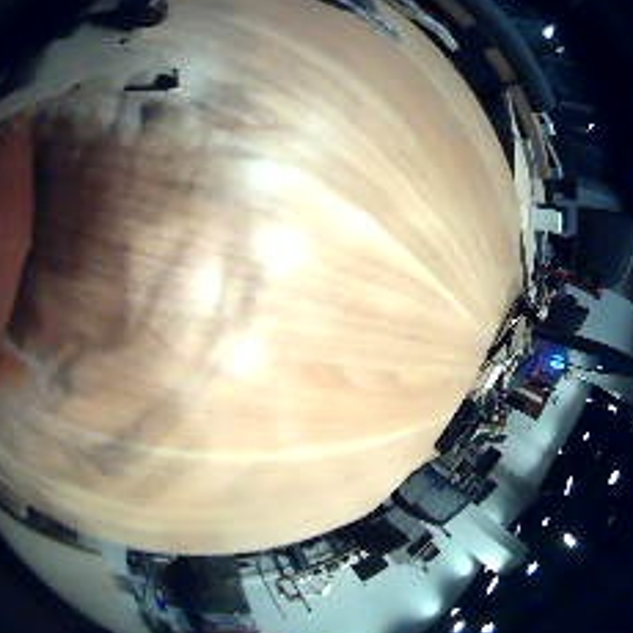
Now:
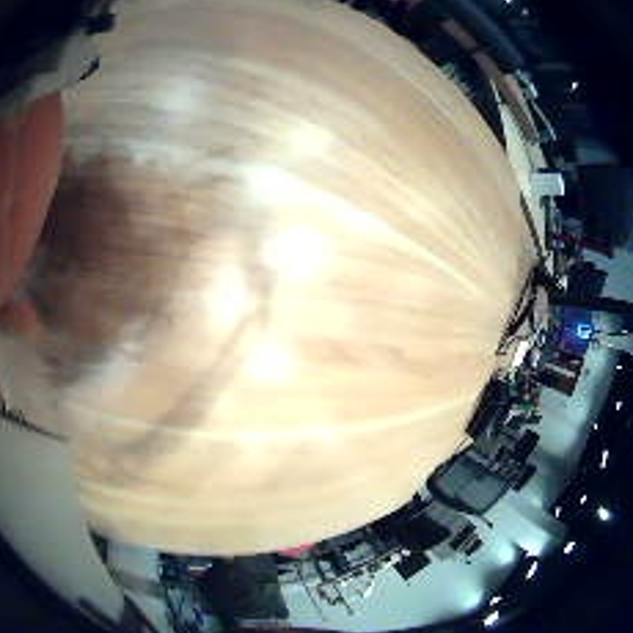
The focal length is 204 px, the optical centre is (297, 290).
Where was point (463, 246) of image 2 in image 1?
[460, 267]
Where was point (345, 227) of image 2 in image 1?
[350, 236]
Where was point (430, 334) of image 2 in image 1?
[416, 351]
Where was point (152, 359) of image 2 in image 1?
[129, 363]
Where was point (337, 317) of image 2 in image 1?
[328, 332]
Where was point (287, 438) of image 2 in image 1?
[263, 447]
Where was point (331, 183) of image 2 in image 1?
[343, 185]
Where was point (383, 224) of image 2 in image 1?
[389, 237]
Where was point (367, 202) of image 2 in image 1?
[376, 212]
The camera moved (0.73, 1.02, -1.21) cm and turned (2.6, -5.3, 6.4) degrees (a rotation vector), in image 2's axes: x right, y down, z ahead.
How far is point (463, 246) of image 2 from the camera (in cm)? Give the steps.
In image 1: (460, 267)
Lens distortion: too large to triangulate
Estimated depth ≈ 17.0 cm
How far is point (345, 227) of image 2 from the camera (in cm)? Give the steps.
In image 1: (350, 236)
Lens distortion: small
Corrected for the turn = (350, 236) rotated by (-2.6, 5.3, -6.4) degrees = (364, 238)
Shift in x = 364 - 345 = 19 px
Pixels from centre = 364 - 297 = 67 px
Depth = (focal length · move right - pixels from centre · move ahead) / shift = (204 · 0.73 - 67 · (-1.21)) / 19 = (148.92 - (-81.07)) / 19 = 229.99 / 19 = 12.1 cm
